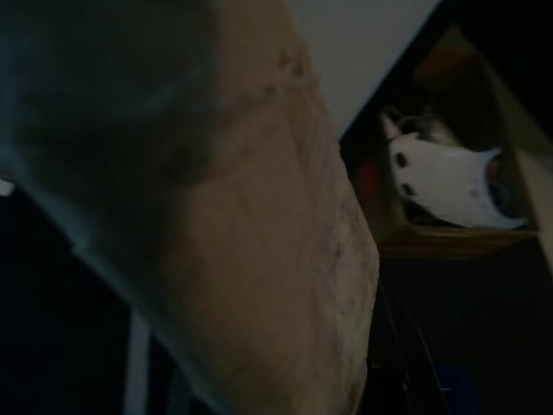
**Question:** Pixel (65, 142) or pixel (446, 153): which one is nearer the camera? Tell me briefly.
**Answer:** Pretty sure it's pixel (65, 142).

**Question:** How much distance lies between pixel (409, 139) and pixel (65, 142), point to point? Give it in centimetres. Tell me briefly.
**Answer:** roughly 66 centimetres

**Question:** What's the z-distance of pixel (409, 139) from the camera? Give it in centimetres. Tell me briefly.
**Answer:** Close to 65 centimetres.

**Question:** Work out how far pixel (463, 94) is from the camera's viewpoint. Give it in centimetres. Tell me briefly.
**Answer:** Its depth is about 84 centimetres.

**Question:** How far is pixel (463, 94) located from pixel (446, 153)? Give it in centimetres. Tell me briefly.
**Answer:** Straight line: 23 centimetres.

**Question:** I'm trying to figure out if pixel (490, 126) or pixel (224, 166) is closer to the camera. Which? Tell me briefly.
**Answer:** That's pixel (224, 166).

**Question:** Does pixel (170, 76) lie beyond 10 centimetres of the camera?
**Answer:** nope

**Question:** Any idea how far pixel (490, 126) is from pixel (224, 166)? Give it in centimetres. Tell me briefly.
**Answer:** 86 centimetres

